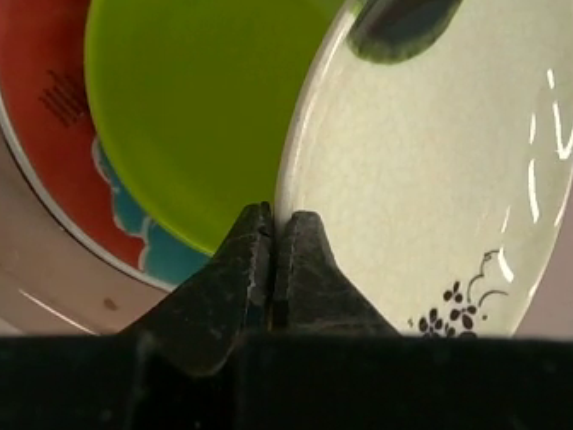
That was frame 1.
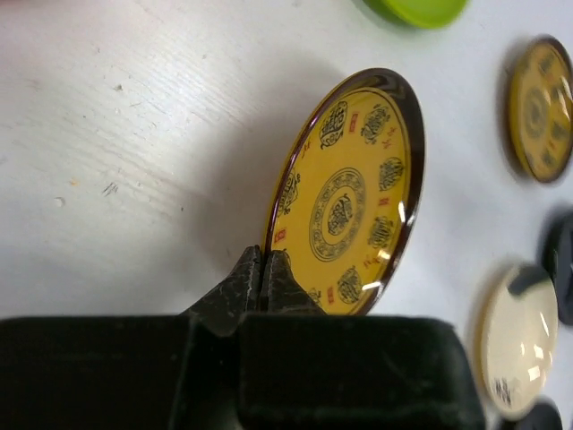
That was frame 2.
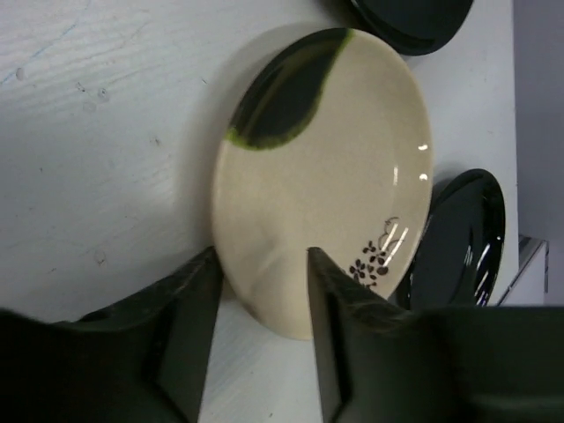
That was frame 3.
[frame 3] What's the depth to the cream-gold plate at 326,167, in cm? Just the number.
18.2

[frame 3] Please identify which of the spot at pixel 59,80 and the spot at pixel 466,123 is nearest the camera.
spot at pixel 59,80

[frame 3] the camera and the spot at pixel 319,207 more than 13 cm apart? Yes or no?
Yes.

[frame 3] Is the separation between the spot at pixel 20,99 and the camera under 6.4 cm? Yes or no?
No.

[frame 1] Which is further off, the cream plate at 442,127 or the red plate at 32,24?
red plate

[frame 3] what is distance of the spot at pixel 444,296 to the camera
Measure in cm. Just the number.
27.9

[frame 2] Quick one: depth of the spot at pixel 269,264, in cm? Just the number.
12.2

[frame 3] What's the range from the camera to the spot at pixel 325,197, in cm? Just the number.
18.5

